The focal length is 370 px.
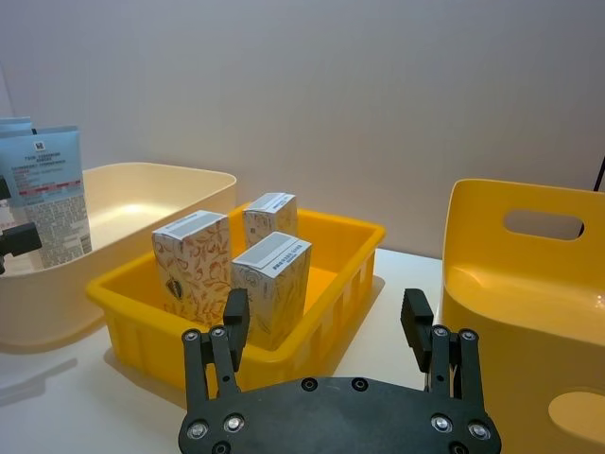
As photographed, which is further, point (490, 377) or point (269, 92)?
point (269, 92)

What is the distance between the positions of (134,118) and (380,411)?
0.64m

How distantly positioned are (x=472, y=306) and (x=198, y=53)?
0.49 metres

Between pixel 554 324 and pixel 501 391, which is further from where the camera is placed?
pixel 554 324

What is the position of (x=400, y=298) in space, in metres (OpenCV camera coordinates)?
(0.107, 0.079, 0.411)

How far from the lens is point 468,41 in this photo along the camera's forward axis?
40.2 centimetres

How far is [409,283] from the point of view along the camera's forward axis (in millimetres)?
441

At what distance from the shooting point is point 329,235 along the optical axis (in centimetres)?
43.4

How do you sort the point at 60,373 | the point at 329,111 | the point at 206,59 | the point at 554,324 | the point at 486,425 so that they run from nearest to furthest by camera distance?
the point at 486,425 → the point at 60,373 → the point at 554,324 → the point at 329,111 → the point at 206,59

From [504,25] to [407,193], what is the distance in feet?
0.69

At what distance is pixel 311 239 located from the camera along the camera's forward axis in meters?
0.45

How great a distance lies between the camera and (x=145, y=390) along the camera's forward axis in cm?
28.5

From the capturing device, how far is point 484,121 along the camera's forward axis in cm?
42.4

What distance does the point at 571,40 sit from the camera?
370 millimetres

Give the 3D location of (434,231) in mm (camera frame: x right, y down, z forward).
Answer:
(172, 6, 491)

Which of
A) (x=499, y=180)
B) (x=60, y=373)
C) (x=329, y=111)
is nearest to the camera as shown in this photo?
(x=60, y=373)

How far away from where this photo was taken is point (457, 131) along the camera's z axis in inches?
17.23

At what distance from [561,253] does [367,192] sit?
0.783 feet

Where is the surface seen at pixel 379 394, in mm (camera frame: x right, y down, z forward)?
(23, 52, 114)

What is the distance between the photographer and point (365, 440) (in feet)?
0.33

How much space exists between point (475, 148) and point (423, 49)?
5.04 inches

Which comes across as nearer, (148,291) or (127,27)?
(148,291)

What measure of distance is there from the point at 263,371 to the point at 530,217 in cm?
38.0
